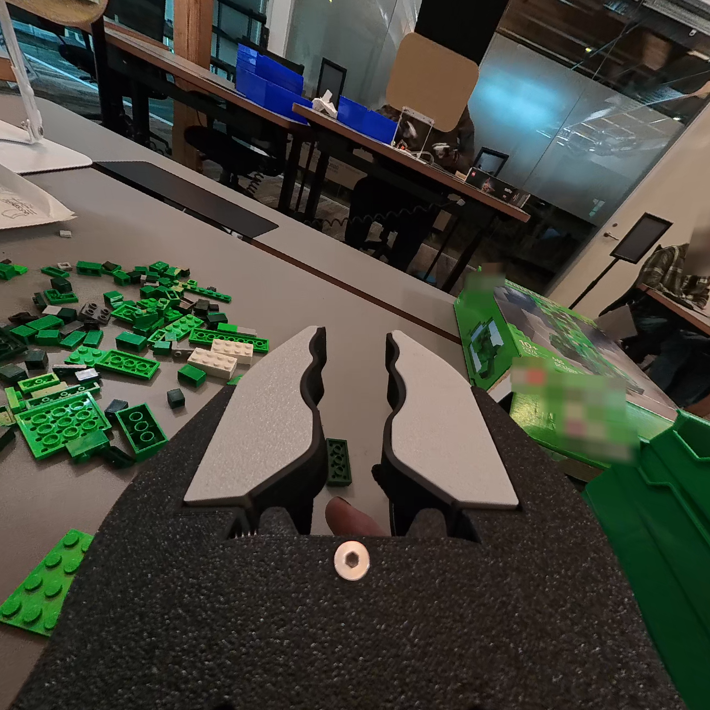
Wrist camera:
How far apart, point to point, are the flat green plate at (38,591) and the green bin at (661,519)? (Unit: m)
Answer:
The distance is about 0.297 m.
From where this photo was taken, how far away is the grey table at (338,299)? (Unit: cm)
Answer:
The grey table at (338,299) sits about 39.6 cm away.
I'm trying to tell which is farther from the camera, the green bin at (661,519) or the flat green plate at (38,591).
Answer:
The green bin is further away.
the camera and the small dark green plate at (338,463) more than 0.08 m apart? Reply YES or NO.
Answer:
YES
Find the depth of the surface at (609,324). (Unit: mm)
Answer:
Somewhere near 2143 mm.
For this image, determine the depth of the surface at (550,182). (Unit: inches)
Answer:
About 122.4 in from the camera.
